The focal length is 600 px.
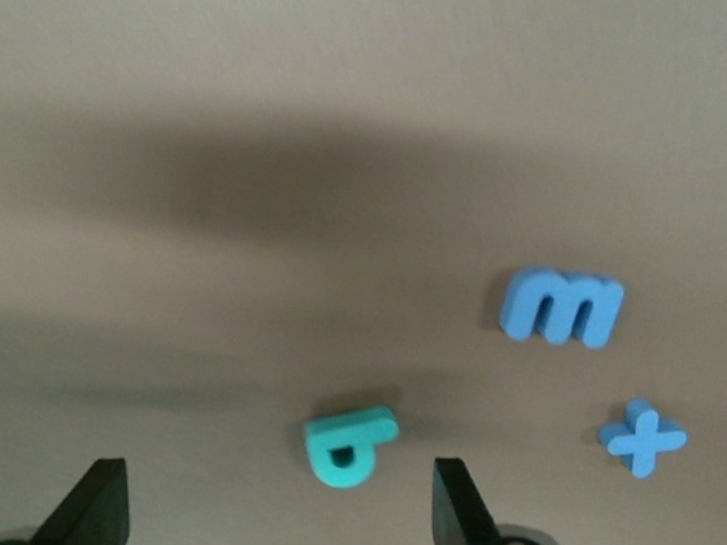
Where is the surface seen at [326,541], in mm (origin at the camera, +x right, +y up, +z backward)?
(-14, -102, -229)

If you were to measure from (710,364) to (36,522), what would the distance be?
24.8 centimetres

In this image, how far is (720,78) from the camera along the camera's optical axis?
7.33 inches

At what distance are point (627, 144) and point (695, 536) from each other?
6.76 inches

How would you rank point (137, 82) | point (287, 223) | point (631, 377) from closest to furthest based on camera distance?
point (137, 82) < point (287, 223) < point (631, 377)

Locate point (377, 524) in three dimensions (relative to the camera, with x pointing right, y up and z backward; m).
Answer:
(0.005, -0.095, -0.230)

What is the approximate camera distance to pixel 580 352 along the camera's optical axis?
215 mm

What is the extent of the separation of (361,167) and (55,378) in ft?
0.390

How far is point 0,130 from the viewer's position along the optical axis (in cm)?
15.8

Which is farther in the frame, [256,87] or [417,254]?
[417,254]

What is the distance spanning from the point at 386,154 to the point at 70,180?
9.2cm

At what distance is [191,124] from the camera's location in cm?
16.6

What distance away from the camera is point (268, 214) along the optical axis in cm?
17.9

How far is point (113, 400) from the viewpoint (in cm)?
19.3

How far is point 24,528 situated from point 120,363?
0.077 m

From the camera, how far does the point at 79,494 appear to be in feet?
0.424

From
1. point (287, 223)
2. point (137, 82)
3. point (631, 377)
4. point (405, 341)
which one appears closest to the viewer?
point (137, 82)

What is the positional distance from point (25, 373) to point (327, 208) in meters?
0.110

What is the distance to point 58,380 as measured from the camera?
7.38 inches

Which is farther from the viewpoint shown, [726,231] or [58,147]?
[726,231]

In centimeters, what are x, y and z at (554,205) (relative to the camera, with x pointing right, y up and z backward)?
(6.0, 2.1, -19.3)

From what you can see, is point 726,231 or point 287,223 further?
point 726,231

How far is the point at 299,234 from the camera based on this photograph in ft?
0.599
